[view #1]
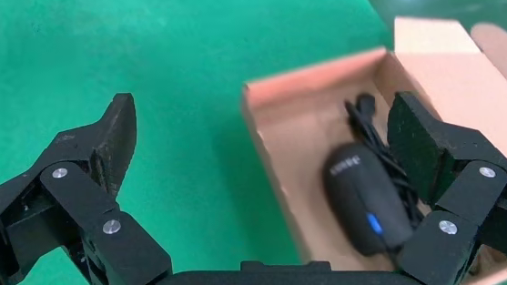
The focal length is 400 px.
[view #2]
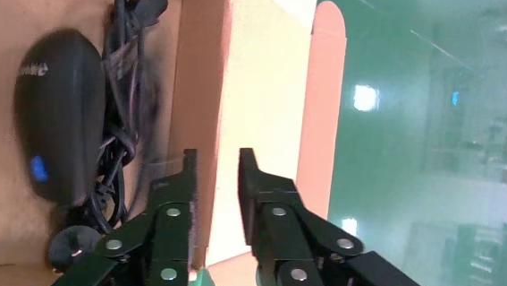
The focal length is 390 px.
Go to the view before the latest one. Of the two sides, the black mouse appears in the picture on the right.
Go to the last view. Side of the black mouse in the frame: left.
